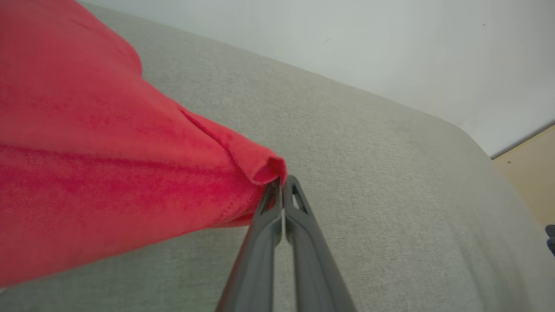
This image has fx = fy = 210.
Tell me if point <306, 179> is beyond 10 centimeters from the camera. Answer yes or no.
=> yes
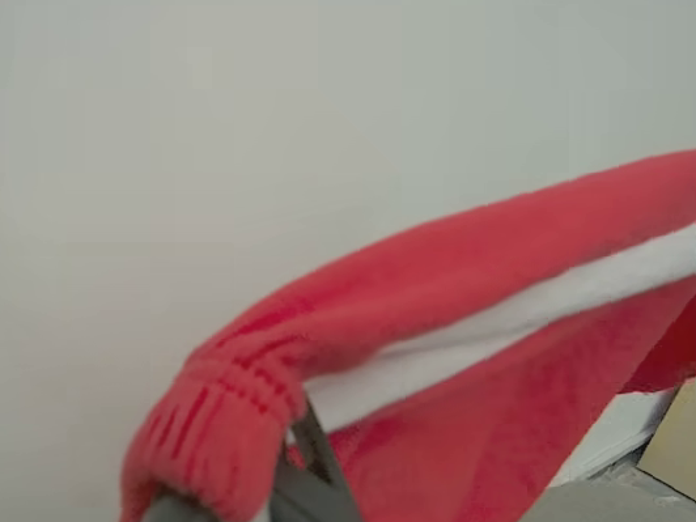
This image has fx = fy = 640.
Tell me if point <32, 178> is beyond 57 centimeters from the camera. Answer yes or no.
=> no
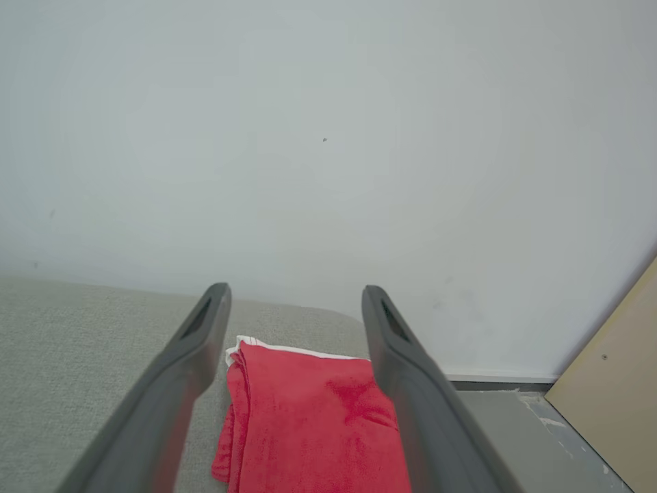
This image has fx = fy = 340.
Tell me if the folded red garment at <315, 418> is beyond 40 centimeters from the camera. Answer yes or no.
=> no
